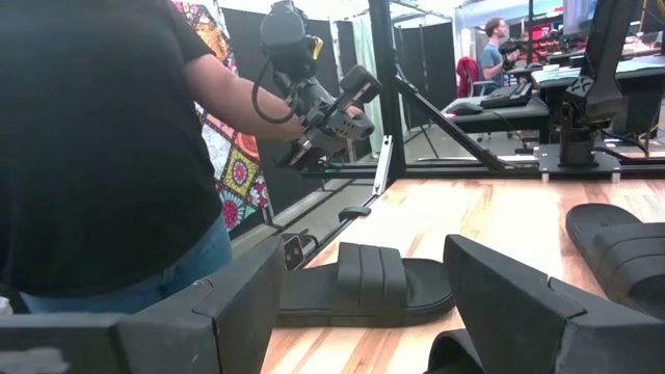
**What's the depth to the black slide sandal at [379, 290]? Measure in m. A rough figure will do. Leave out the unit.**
0.36

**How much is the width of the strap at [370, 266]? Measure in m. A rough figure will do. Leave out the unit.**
0.07

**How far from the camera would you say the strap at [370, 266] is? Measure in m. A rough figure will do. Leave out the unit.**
0.39

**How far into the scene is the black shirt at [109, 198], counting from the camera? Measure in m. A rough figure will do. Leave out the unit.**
0.44

